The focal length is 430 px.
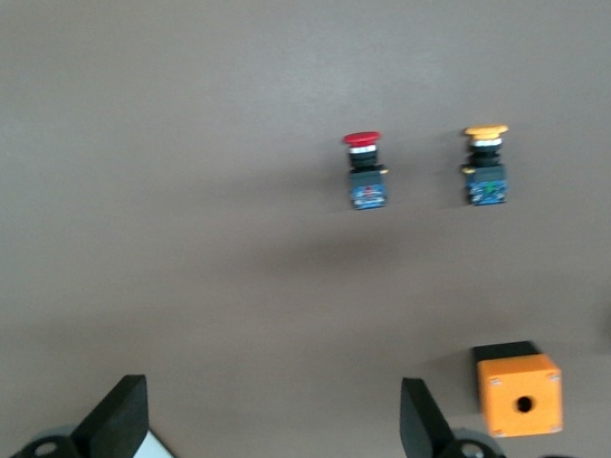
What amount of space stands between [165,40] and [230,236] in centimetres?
22.1

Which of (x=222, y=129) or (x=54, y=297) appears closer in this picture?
(x=222, y=129)

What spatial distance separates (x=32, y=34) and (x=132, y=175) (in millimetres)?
179

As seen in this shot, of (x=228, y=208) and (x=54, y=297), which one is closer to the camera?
(x=228, y=208)

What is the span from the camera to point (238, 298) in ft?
1.71

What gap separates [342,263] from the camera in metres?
0.50

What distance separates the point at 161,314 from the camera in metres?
0.53

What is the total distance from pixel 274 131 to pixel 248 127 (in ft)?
0.09

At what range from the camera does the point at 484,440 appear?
1.760 feet

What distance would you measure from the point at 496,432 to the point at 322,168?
34.9 cm

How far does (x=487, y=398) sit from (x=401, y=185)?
0.25 meters

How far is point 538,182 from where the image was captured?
0.46m

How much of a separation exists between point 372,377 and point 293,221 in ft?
0.72

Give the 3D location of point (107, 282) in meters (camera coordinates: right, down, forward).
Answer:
(-0.242, 0.065, 0.528)

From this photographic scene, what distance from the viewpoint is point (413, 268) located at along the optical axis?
0.50 metres

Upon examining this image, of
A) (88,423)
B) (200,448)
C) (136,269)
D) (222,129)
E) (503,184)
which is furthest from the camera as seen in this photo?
(200,448)

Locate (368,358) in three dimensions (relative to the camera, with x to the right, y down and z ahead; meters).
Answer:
(0.077, 0.158, 0.528)

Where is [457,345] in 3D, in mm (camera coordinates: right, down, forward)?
(182, 140, 516)

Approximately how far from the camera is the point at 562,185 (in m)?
0.46

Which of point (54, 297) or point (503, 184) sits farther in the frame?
point (54, 297)

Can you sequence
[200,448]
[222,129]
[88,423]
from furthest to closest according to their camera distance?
[200,448]
[222,129]
[88,423]

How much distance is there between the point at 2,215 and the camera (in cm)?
51.6

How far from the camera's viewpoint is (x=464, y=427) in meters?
0.54
